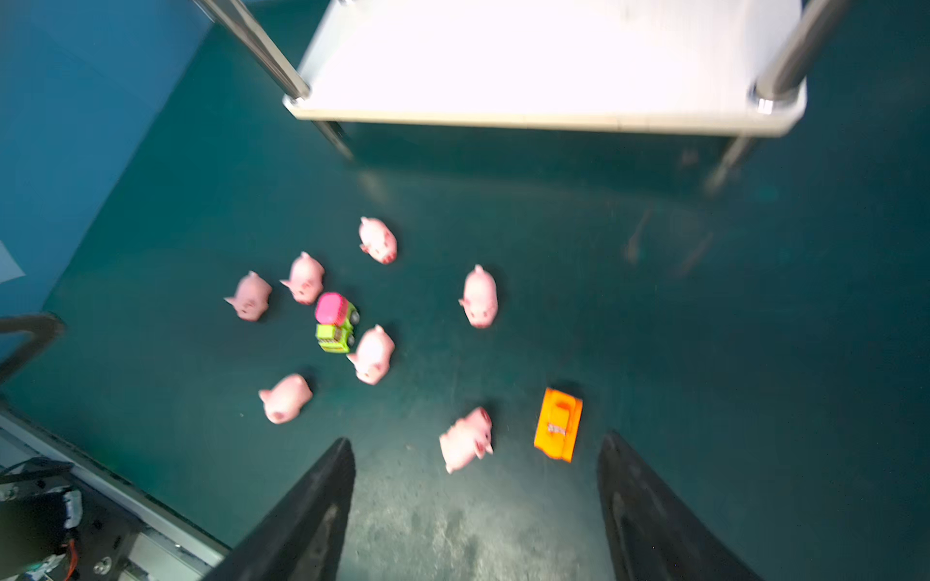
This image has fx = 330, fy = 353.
To close the horizontal gap between the orange vehicle and the gripper by moving only the gripper, should it be shifted left or right?
A) right
B) left
Answer: A) right
Is the statement 'the orange vehicle is to the right of the gripper, as the camera sees it' true or false?
A) false
B) true
Answer: B) true
